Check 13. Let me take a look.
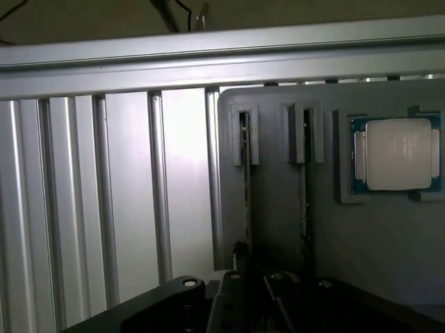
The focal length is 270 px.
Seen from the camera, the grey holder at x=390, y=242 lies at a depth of 17.4 cm.
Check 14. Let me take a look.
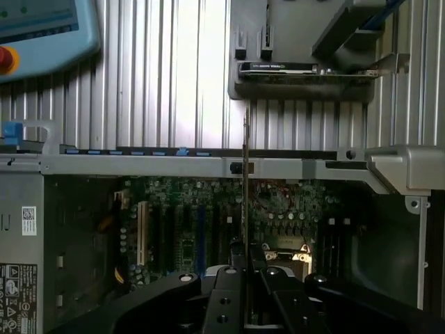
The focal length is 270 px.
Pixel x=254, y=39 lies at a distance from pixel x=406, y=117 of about 24.2 cm.
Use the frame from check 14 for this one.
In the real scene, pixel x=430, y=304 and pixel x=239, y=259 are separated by 20.2 cm, point to point.
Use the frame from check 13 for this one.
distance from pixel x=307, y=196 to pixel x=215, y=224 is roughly 6.4 cm
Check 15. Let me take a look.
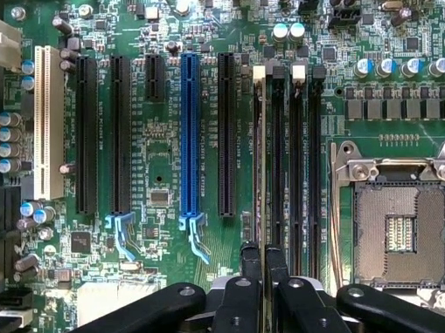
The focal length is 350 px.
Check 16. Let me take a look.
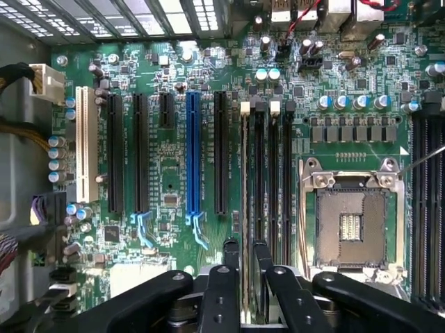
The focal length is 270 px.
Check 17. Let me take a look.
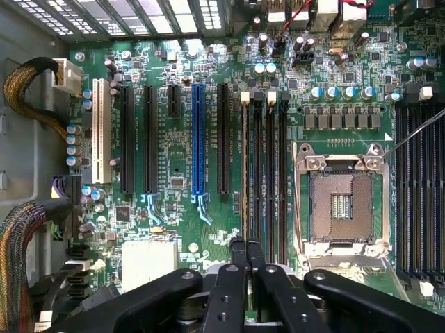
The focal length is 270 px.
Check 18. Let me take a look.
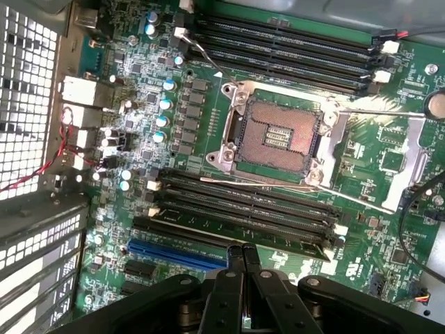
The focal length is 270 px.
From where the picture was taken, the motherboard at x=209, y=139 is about 22.1 cm away.
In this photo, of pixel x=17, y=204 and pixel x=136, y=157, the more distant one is pixel x=136, y=157.
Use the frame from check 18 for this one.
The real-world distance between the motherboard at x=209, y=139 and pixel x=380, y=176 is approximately 13.8 cm.
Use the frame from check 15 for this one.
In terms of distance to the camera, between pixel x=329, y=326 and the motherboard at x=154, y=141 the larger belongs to the motherboard at x=154, y=141.
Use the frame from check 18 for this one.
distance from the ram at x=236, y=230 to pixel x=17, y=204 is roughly 15.3 cm
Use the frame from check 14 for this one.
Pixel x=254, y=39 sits 38.3 cm from the camera.
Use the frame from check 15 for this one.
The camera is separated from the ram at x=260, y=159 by 19.1 cm.
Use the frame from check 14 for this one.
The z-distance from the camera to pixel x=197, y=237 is 38.1 cm.
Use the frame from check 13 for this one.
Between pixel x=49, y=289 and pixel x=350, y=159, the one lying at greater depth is pixel x=49, y=289.
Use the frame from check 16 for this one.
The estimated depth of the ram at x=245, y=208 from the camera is 20.3 cm.
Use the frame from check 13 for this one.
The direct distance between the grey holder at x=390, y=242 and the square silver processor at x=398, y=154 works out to 5.8 cm.
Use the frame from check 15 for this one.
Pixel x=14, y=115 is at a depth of 20.1 cm.
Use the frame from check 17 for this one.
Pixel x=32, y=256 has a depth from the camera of 20.8 cm.
